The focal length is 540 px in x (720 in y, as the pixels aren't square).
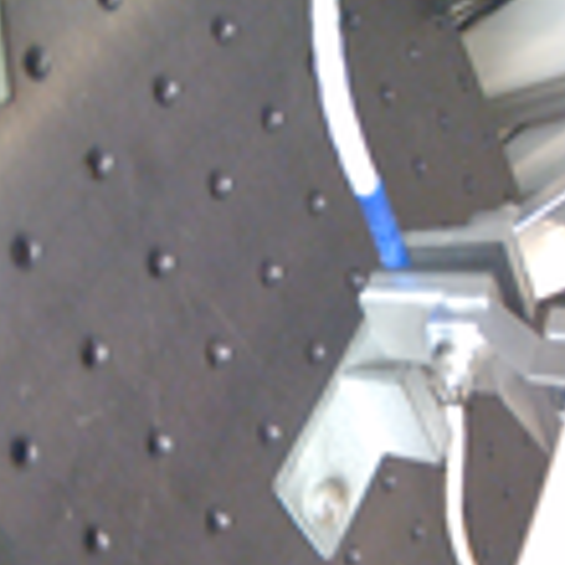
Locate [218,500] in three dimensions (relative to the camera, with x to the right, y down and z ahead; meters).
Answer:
(-0.018, 0.045, 0.143)

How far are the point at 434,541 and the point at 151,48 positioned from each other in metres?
0.17

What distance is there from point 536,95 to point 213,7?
2.890ft

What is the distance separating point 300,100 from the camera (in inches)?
6.53

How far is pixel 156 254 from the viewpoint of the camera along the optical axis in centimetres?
13.5

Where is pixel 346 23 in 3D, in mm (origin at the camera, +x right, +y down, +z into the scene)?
(23, -70, 186)

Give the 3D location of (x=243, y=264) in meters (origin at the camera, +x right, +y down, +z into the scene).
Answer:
(-0.011, -0.004, 0.151)

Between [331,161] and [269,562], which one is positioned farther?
[331,161]

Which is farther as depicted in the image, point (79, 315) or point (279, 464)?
point (279, 464)

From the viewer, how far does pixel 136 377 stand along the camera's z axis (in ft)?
0.43

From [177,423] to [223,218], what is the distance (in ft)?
0.14

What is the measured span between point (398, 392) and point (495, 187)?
12.0cm

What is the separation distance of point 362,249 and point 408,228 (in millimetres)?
25

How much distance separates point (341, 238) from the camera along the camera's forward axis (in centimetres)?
17.4

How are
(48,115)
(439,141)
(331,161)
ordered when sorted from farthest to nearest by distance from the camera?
(439,141) > (331,161) > (48,115)

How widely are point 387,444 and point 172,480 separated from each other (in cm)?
7.3

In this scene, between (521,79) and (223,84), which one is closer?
(223,84)

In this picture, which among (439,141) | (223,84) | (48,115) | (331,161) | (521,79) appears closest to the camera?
(48,115)

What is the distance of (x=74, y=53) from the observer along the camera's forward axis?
123 millimetres

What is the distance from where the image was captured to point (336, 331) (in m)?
0.17

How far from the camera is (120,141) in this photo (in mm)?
130

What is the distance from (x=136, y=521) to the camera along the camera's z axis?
12.8 centimetres

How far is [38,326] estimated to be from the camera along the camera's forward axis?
0.380 feet
